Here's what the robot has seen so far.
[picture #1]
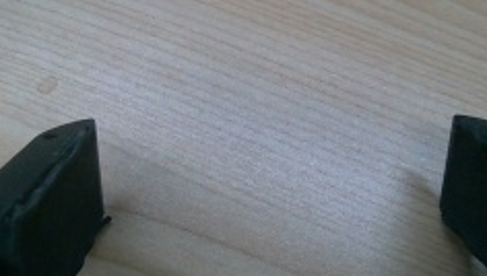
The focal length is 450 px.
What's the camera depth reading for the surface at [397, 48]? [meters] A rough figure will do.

0.12

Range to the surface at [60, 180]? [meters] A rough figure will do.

0.07

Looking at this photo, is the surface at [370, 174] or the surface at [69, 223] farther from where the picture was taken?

surface at [370, 174]

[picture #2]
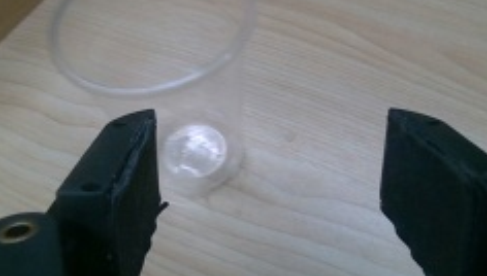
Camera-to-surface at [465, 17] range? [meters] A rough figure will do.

0.26

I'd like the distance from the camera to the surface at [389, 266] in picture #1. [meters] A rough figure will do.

0.10

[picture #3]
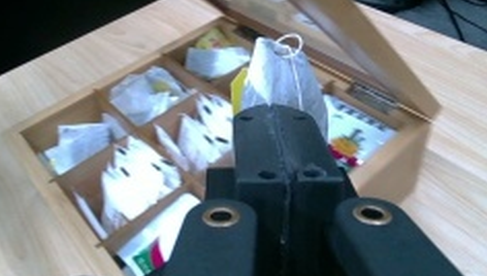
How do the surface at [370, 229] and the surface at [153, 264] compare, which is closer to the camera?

surface at [370, 229]

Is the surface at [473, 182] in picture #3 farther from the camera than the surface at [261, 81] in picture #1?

Yes.

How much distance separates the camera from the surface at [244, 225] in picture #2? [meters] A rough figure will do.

0.21

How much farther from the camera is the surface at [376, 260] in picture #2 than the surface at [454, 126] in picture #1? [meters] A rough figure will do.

0.11

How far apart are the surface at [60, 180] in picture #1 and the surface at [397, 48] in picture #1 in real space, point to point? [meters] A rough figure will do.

0.09

